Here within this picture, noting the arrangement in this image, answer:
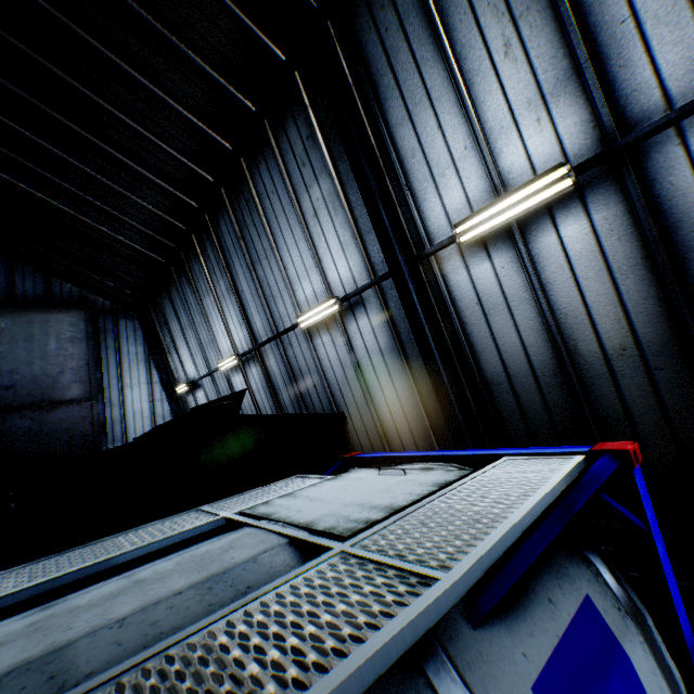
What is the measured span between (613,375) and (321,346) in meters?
6.25

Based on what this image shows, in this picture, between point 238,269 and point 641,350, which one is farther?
point 238,269

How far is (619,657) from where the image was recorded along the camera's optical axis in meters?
1.72

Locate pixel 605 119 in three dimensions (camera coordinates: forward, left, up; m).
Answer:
(4.25, -3.16, 2.78)

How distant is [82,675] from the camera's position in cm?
113

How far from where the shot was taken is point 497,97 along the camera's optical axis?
199 inches

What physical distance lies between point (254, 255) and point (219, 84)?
410 cm

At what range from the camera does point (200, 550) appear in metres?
2.00

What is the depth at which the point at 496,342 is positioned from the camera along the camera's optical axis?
5.99 m

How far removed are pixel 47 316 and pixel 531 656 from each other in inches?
802

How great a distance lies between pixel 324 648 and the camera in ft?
3.16

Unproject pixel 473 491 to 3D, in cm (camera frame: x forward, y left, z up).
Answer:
(209, -76, -87)

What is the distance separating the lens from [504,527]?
1.50 metres

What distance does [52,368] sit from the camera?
15.3 meters

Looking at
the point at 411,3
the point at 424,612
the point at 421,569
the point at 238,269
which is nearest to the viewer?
the point at 424,612

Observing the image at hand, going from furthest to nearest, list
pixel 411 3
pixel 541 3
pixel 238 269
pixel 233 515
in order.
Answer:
pixel 238 269 → pixel 411 3 → pixel 541 3 → pixel 233 515

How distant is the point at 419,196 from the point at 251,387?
905 cm

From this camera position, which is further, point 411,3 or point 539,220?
point 411,3

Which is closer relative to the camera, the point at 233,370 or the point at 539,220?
the point at 539,220

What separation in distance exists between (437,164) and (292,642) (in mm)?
6536

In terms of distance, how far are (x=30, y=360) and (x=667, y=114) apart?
67.8ft

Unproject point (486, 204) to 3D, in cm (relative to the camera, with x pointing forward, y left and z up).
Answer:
(554, -222, 228)

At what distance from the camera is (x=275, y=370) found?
11.2 meters
